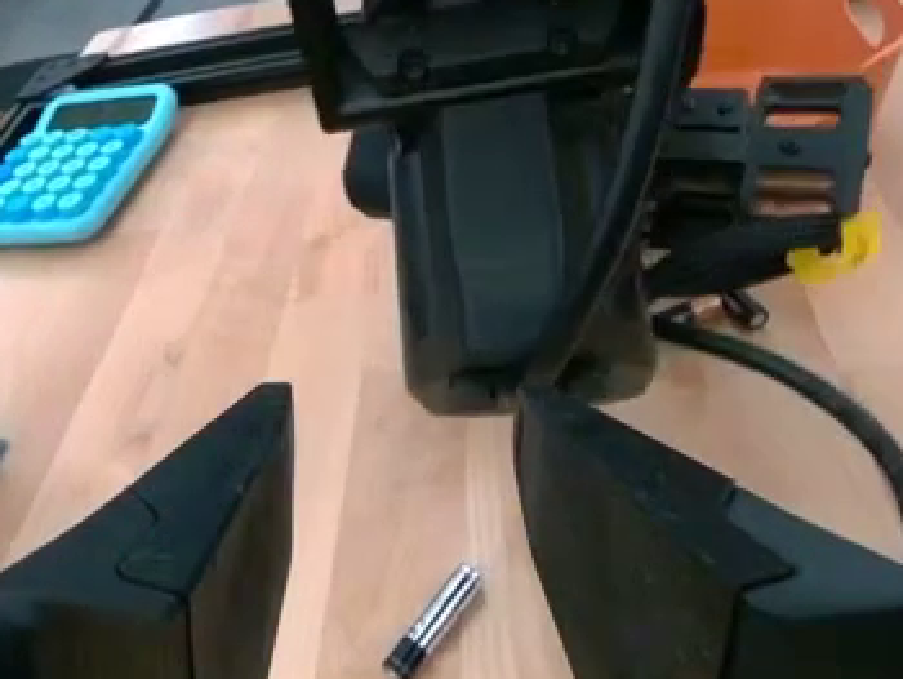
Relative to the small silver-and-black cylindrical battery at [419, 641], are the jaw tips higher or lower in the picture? higher
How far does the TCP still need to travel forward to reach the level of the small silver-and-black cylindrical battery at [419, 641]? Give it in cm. around 11.3 cm
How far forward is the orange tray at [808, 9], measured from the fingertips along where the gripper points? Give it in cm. around 34.5 cm
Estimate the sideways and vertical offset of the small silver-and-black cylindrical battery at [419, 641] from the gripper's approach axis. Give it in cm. 1.2 cm right and 14.6 cm down
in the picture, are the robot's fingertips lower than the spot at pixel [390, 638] no
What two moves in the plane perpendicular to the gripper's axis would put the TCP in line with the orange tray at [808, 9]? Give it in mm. 222 mm right and 37 mm up
